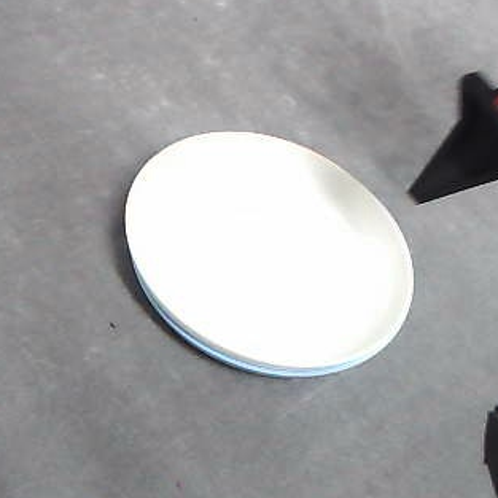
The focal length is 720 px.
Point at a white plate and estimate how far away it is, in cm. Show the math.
Location: (268, 256)
Edge pixels: (131, 187), (401, 323)
Apparent size = sqrt((401 - 131)**2 + (323 - 187)**2) = 302 px
Real size ~ 20.3 cm
Depth = focal length * real size / apparent size = 720 * 20.3 / 302 = 48.4 cm
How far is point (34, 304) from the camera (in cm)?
46.1
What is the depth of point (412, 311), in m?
0.522
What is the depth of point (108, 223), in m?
0.513
